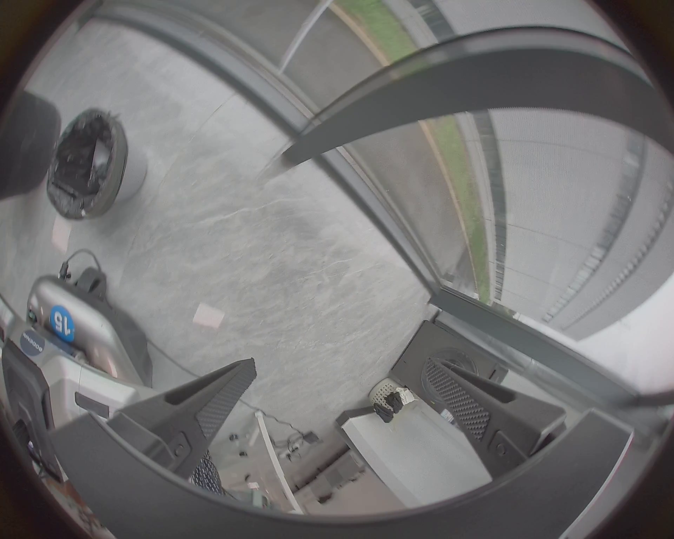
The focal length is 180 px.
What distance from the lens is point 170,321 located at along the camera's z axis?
512 mm

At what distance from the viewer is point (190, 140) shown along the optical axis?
15.10 inches

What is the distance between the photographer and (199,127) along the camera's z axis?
14.97 inches
